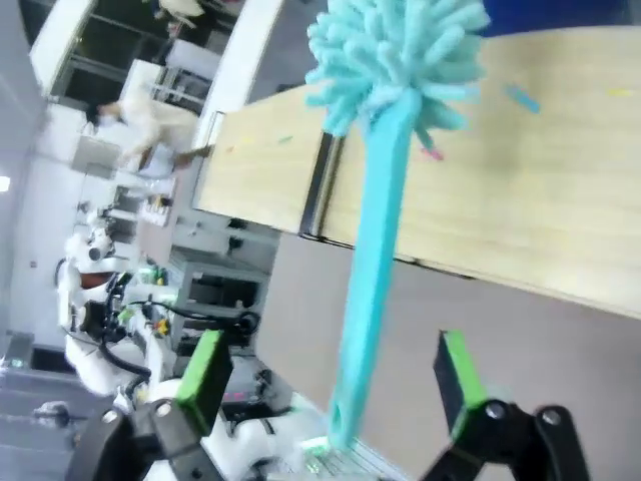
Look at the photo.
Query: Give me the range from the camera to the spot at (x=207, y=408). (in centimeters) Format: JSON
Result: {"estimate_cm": 10.3}
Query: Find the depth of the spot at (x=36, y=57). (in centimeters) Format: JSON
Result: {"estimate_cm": 390.3}
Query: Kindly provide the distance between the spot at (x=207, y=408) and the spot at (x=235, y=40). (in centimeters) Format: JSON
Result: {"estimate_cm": 228.0}
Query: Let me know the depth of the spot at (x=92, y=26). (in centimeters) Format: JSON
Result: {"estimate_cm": 449.0}
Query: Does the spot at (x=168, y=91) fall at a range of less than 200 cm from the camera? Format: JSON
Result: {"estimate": false}
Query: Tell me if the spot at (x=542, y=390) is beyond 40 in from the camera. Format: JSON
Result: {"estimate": false}
